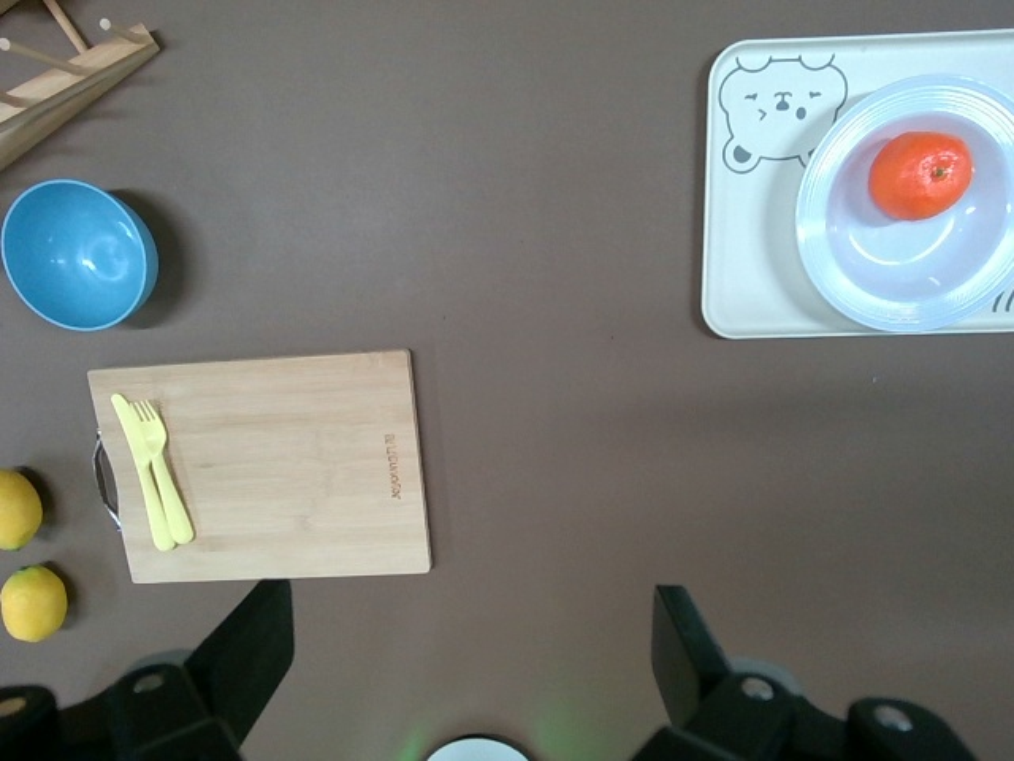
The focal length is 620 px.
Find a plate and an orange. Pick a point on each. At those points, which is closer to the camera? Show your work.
Plate: at (895, 276), depth ~ 58.4 cm
Orange: at (921, 173), depth ~ 51.3 cm
Depths: 51.3 < 58.4
Answer: orange
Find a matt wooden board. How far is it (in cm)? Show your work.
Location: (293, 452)
Edge pixels: (116, 480), (421, 461)
Span in pixels = sqrt((421 - 116)**2 + (480 - 461)**2) = 306 px
Actual span ~ 32.5 cm
Distance = focal length * actual span / span in pixels = 620 * 32.5 / 306 = 65.8 cm
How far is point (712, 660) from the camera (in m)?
0.116
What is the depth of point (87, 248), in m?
0.590
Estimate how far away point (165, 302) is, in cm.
61.4
